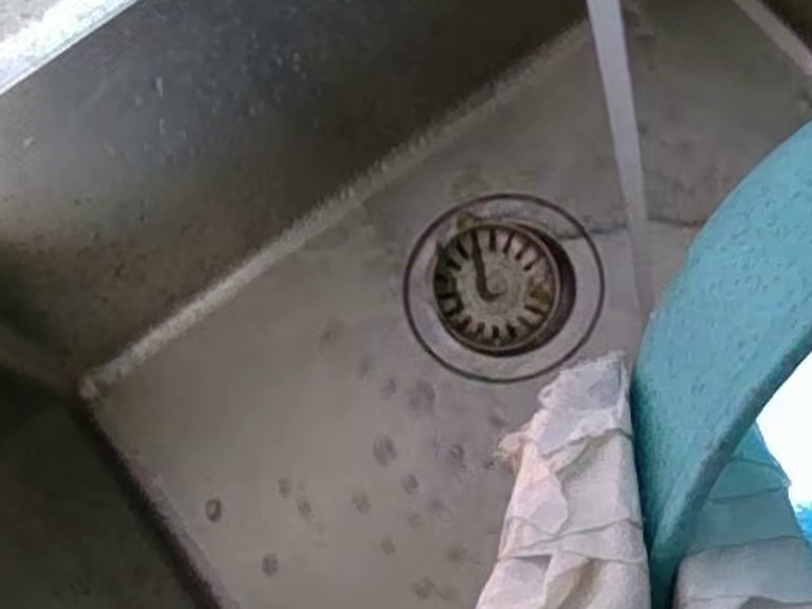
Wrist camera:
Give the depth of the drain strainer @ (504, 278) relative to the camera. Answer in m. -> Roughly 0.574 m.
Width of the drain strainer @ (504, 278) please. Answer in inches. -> Best guess: 4.4 in.
